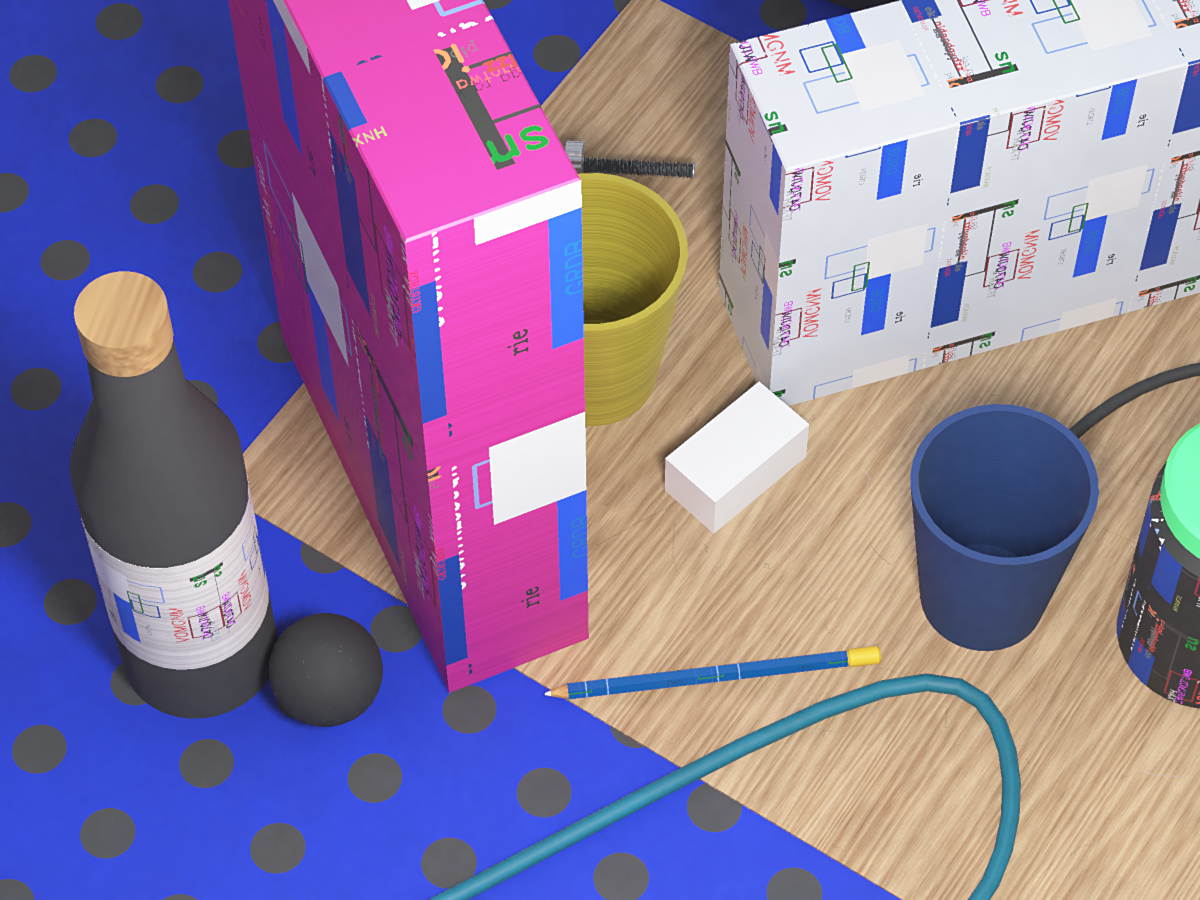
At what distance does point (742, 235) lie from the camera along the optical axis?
124.5cm

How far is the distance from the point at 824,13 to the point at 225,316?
11.70 inches

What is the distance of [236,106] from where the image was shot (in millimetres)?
1370

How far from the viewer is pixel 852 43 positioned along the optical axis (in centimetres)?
117.8

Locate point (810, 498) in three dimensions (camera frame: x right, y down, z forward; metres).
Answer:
(0.083, 0.019, 1.264)

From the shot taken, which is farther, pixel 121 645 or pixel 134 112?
pixel 134 112

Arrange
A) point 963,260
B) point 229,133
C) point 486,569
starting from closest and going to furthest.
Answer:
point 486,569 → point 963,260 → point 229,133

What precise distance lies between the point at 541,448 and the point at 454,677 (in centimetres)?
14.4

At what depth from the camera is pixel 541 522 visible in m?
1.142

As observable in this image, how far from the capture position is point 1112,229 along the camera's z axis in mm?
1252

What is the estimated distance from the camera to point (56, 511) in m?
1.264

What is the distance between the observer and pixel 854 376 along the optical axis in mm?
1283

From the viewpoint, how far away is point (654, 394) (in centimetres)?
129.0

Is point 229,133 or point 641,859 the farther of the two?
point 229,133

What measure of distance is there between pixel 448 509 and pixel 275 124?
14.9cm

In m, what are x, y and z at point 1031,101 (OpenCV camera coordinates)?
(0.157, -0.127, 1.164)

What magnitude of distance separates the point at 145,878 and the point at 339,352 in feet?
0.678
